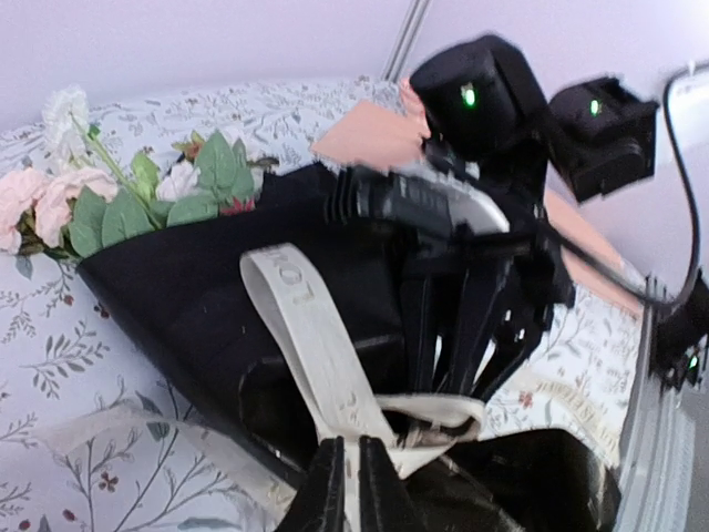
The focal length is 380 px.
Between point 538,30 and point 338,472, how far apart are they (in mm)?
801

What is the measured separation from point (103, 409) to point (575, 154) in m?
0.330

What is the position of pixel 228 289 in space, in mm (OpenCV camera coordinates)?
(-62, 15, 185)

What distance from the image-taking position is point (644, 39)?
1.479 ft

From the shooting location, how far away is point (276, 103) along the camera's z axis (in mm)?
537

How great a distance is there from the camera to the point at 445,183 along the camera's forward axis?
6.38 inches

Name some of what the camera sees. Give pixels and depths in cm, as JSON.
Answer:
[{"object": "black paper", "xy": [188, 299], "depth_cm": 18.0}, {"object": "ribbon", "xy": [316, 344], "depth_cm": 16.5}]

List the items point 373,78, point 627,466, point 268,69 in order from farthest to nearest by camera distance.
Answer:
point 373,78, point 268,69, point 627,466

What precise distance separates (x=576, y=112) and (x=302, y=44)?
0.551 meters

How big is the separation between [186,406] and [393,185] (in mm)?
181

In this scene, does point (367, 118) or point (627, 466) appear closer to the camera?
point (627, 466)

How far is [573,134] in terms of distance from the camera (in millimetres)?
204

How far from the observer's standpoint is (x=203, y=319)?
6.87 inches

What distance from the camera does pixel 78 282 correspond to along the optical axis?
235 millimetres

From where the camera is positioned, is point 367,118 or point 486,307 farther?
point 367,118

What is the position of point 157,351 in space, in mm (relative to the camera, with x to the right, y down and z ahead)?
(-98, 46, 170)

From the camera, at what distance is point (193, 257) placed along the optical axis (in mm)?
195

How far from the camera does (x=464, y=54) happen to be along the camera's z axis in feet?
0.635
